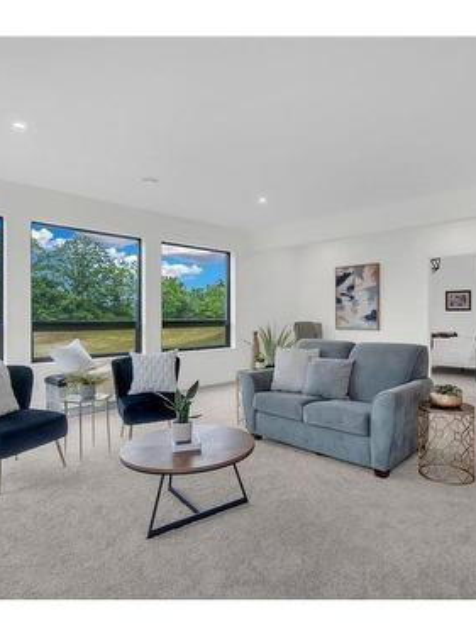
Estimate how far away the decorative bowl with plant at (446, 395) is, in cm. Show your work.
Opposite edges: (429, 396), (462, 396)
Physical size ≈ 23.2 cm
Apparent size = 462 − 429 = 33 px
Focal length ≈ 410 px
Depth = focal length × physical size / apparent size = 410 × 23.2 / 33 = 288.2 cm
